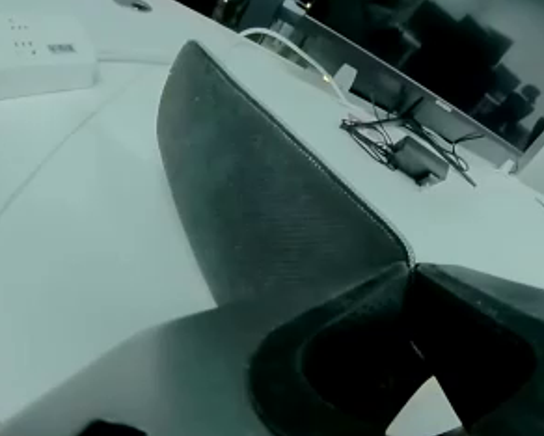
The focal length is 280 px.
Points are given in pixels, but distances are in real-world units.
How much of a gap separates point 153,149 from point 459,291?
23.2 cm

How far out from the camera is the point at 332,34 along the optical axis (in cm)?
35.9

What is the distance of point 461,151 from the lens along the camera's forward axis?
0.615m

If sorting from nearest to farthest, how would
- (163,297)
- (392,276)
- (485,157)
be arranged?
(392,276) < (163,297) < (485,157)

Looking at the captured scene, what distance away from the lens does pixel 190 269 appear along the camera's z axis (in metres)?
0.187

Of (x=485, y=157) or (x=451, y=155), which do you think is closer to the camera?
(x=451, y=155)

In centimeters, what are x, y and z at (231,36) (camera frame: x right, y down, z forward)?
(-9.8, -31.9, 47.7)

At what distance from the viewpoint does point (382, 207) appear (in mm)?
310

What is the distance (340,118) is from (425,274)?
0.393 meters

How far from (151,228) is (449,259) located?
0.288 metres

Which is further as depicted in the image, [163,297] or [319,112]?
[319,112]

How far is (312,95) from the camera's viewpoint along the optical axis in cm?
44.9

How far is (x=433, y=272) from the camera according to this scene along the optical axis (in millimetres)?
93

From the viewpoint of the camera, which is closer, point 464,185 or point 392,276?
point 392,276

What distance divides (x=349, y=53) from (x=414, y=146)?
0.185 m

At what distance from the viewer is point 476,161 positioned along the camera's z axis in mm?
632

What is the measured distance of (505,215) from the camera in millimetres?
446

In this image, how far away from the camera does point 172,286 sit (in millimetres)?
176

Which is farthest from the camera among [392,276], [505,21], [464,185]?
[464,185]

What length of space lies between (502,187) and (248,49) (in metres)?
0.699

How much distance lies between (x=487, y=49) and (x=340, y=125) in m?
0.304

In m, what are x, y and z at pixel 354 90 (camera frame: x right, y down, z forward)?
(0.162, -0.268, 0.543)

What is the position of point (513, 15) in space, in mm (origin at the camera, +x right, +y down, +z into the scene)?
(379, -331, 264)
